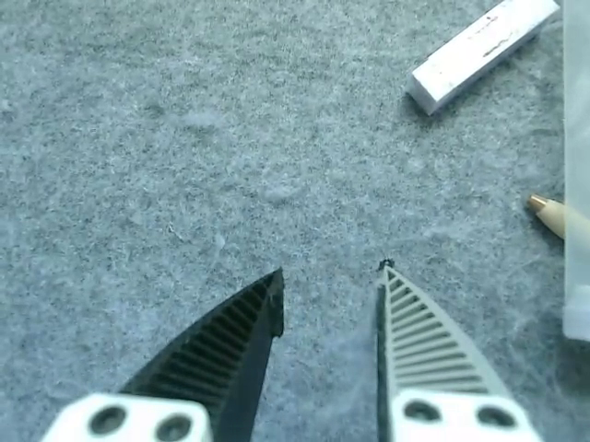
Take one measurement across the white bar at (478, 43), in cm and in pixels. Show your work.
Real span ≈ 1.8 cm
Opposite edges: (466, 27), (495, 64)
Span in the image = √((495 − 466)² + (64 − 27)²) = 47 px
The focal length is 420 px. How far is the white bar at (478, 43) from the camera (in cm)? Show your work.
Depth = focal length × real span ÷ span in the image = 420 × 1.8 ÷ 47 = 16.1 cm
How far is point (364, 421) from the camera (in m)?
0.16
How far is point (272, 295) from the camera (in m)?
0.12
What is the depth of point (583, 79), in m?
0.17
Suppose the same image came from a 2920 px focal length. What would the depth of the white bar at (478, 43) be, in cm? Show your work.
Depth = focal length × real span ÷ span in the image = 2920 × 1.8 ÷ 47 = 111.8 cm
